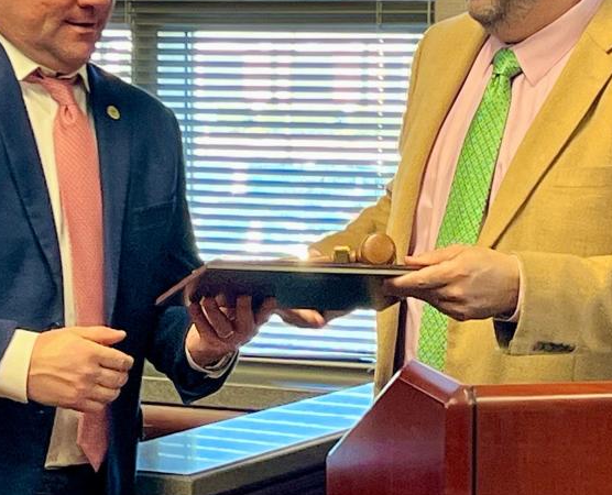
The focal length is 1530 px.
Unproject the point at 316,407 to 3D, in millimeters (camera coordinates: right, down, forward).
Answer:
(19, 297, 2844)

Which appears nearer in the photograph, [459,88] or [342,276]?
[342,276]

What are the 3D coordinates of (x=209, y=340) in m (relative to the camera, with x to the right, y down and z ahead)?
(-0.14, 0.14, 2.24)

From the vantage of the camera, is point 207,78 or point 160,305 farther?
point 207,78

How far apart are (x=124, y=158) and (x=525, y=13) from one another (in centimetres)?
63

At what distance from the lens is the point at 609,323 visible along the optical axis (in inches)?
76.8

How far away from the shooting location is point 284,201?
4089mm

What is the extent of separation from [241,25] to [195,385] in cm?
195

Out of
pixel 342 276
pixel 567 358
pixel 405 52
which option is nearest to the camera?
pixel 342 276

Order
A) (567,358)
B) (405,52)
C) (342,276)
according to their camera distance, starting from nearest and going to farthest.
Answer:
(342,276) → (567,358) → (405,52)

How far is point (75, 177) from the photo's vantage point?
211cm

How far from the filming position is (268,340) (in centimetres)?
411

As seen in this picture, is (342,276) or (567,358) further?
(567,358)

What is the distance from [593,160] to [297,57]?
6.69ft

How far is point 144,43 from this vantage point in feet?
13.7

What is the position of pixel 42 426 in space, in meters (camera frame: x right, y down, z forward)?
(-0.35, 0.24, 2.05)

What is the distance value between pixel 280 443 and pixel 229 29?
6.39 ft

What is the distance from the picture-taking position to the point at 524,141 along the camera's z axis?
215cm

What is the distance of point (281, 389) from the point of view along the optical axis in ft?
13.0

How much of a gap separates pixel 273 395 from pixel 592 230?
1973 mm

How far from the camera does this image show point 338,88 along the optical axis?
403cm

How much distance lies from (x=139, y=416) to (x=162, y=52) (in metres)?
2.09

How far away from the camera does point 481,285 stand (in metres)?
1.87
